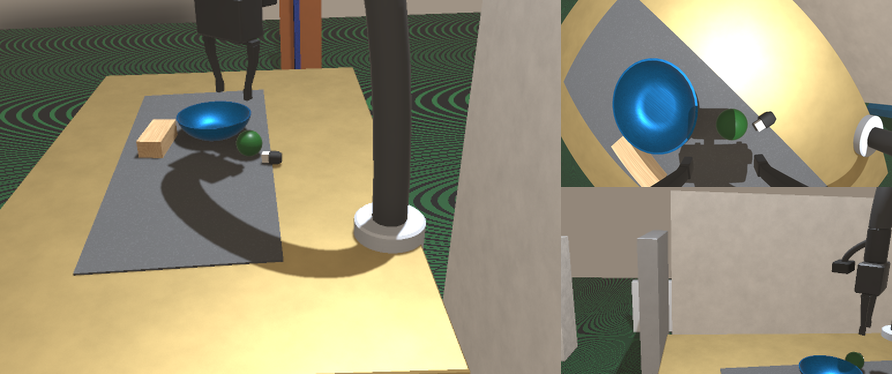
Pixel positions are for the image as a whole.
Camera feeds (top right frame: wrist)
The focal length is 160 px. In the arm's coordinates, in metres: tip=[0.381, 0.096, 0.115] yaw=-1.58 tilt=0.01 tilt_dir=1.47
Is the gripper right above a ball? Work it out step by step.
Ball: pixel (731, 124)
Where the gripper would land: (723, 137)
Error right in the image ≈ 0.011 m
Error up in the image ≈ 0.020 m
Image right, in the arm's axes = (cos(yaw), sin(yaw)) = (cos(-1.58), sin(-1.58)) = (-0.009, -1.000)
Image up, in the arm's axes = (-sin(yaw), cos(yaw)) = (1.000, -0.009)
Move = error right × image right + error up × image up = 0.011 × (-0.009, -1.000) + 0.020 × (1.000, -0.009) = (0.020, -0.011) m
Goal = tip + move = (0.381, 0.096) + (0.020, -0.011) = (0.401, 0.085) m
Distance to move = √(0.020² + (-0.011)²) = 0.023 m
Lined up (within 0.02 m)? 0.023 ≥ 0.02, so no
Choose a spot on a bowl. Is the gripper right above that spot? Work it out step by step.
Bowl: pixel (655, 106)
Where the gripper would land: (723, 137)
Error right in the image ≈ -0.102 m
Error up in the image ≈ 0.040 m
Image right, in the arm's axes = (cos(yaw), sin(yaw)) = (cos(-1.58), sin(-1.58)) = (-0.009, -1.000)
Image up, in the arm's axes = (-sin(yaw), cos(yaw)) = (1.000, -0.009)
Move = error right × image right + error up × image up = -0.102 × (-0.009, -1.000) + 0.040 × (1.000, -0.009) = (0.041, 0.102) m
Goal = tip + move = (0.381, 0.096) + (0.041, 0.102) = (0.422, 0.198) m
Distance to move = √(0.041² + 0.102²) = 0.110 m
Lined up (within 0.02 m)? 0.110 ≥ 0.02, so no
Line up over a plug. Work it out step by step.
Plug: pixel (765, 121)
Where the gripper would land: (723, 137)
Error right in the image ≈ 0.059 m
Error up in the image ≈ 0.018 m
Image right, in the arm's axes = (cos(yaw), sin(yaw)) = (cos(-1.58), sin(-1.58)) = (-0.009, -1.000)
Image up, in the arm's axes = (-sin(yaw), cos(yaw)) = (1.000, -0.009)
Move = error right × image right + error up × image up = 0.059 × (-0.009, -1.000) + 0.018 × (1.000, -0.009) = (0.017, -0.059) m
Goal = tip + move = (0.381, 0.096) + (0.017, -0.059) = (0.398, 0.037) m
Distance to move = √(0.017² + (-0.059)²) = 0.061 m
Lined up to begin with (within 0.02 m)? 0.061 ≥ 0.02, so no
